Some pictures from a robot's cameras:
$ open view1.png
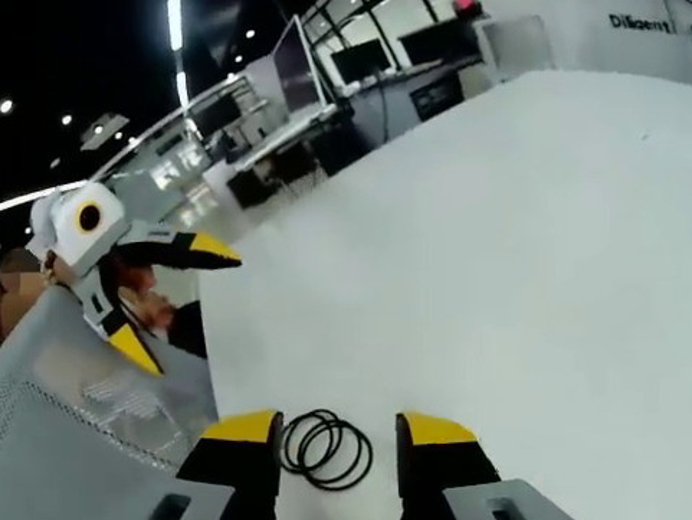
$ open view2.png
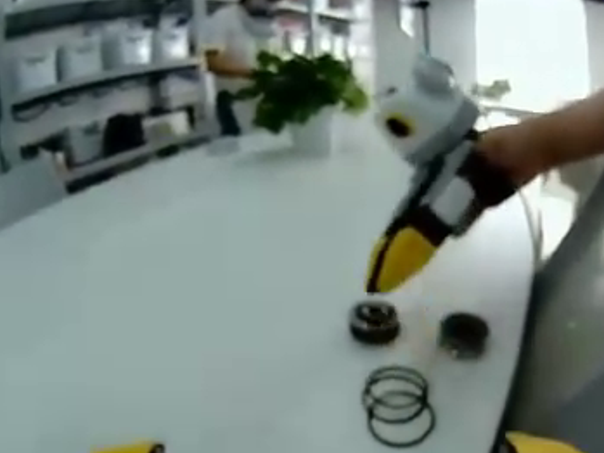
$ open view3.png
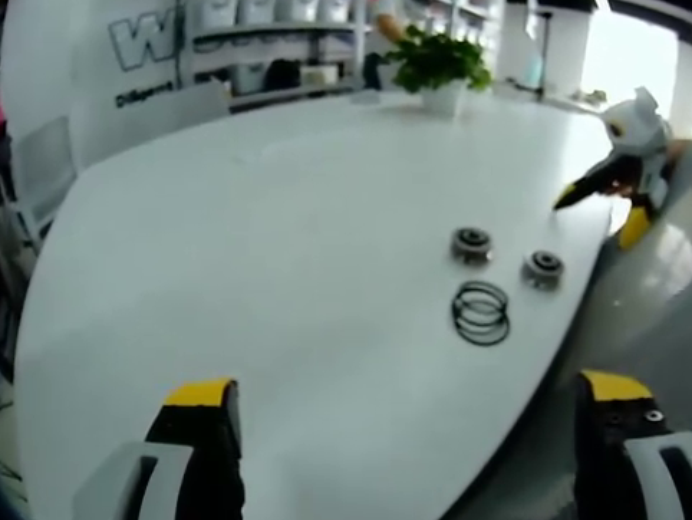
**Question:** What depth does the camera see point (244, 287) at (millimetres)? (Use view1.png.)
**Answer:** ~375 millimetres

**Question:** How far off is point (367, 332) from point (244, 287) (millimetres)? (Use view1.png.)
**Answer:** ~209 millimetres

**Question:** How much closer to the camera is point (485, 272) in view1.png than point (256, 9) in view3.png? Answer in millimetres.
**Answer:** 1321 millimetres

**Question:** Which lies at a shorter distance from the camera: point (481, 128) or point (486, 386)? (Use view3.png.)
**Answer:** Point (486, 386)

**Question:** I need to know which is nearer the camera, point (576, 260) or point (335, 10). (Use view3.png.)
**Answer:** Point (576, 260)

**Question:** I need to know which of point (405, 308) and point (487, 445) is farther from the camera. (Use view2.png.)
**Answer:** Point (405, 308)

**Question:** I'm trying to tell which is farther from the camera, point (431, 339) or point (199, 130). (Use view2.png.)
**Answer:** Point (199, 130)

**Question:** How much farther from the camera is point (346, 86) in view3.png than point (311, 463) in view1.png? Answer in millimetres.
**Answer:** 2277 millimetres

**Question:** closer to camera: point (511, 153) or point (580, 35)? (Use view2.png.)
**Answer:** Point (511, 153)

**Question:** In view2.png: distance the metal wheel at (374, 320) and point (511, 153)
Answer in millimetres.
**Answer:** ~186 millimetres

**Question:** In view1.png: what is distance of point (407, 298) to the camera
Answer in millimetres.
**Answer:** ~236 millimetres

